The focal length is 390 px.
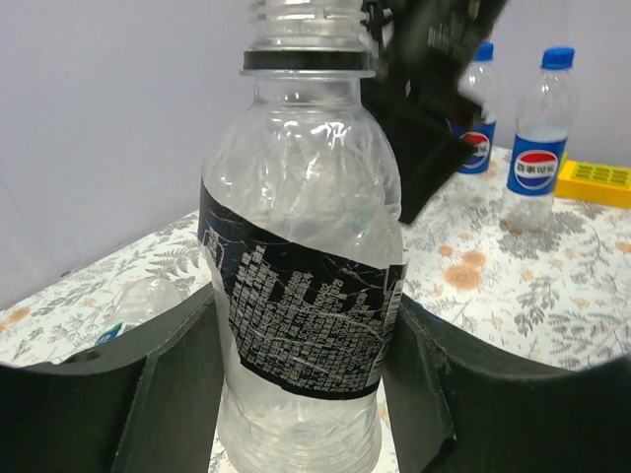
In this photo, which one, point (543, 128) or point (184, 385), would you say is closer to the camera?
point (184, 385)

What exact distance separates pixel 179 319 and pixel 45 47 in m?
0.588

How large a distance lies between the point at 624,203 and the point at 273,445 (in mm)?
650

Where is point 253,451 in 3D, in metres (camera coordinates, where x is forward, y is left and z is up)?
(0.116, 0.016, -0.064)

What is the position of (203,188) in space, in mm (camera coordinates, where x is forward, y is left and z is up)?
(96, 26, 13)

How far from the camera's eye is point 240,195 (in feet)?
0.288

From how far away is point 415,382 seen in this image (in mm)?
91

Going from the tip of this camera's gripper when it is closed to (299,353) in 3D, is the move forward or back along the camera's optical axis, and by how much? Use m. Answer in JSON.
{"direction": "back", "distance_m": 0.053}

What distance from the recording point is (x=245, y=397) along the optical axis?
11.0cm

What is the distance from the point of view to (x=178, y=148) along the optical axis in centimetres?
68.7

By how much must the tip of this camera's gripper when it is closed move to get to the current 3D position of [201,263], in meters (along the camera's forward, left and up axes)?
(0.445, 0.162, -0.018)

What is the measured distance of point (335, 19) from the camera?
0.086 m

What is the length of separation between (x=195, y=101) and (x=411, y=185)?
0.525 metres

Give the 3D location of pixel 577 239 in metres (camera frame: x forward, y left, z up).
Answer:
(0.517, -0.364, 0.000)

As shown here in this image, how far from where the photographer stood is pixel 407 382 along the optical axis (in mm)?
98

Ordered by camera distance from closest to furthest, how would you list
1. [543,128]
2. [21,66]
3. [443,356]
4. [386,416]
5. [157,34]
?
[443,356] → [386,416] → [543,128] → [21,66] → [157,34]

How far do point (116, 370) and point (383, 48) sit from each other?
0.228 meters

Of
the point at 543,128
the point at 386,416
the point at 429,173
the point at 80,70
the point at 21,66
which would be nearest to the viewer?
the point at 429,173

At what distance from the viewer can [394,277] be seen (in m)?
0.097

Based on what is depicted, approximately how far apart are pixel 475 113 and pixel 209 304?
0.699ft

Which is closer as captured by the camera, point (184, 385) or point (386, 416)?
point (184, 385)

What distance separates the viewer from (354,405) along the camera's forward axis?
0.352 ft

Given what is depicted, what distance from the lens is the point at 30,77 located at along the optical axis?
510 millimetres

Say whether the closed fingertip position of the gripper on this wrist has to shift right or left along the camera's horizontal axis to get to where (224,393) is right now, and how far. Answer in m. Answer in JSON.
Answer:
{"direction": "left", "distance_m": 0.025}

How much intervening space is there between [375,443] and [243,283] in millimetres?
74

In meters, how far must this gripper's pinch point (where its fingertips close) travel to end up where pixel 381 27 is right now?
0.180

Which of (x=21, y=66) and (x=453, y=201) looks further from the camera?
(x=453, y=201)
